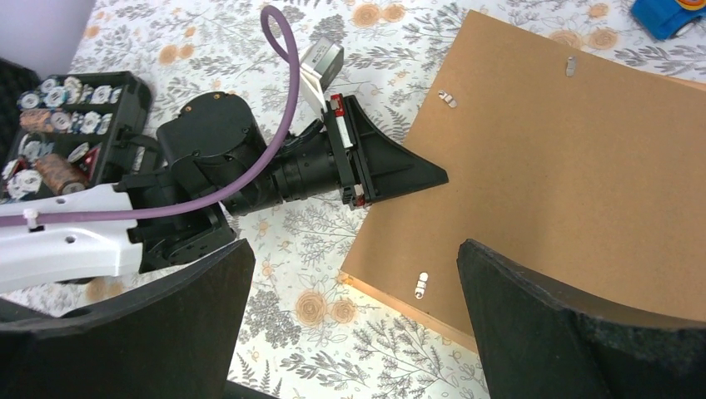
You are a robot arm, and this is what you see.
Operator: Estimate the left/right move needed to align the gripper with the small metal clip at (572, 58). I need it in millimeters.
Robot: 233 mm right
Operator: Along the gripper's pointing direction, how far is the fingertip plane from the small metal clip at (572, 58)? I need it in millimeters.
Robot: approx. 285 mm
